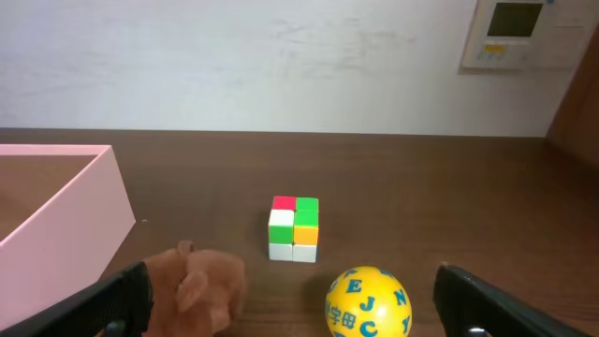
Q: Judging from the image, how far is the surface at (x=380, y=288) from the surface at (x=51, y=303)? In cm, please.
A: 24.7
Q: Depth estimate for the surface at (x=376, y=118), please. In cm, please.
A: 60.0
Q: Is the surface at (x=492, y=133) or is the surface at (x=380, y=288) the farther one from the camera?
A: surface at (x=492, y=133)
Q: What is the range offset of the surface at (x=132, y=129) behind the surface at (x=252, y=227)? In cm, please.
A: 23.7
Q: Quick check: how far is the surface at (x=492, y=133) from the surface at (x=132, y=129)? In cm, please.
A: 72.8
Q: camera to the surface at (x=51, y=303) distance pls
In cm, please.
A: 22.8
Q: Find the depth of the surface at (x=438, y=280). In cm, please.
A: 9.5
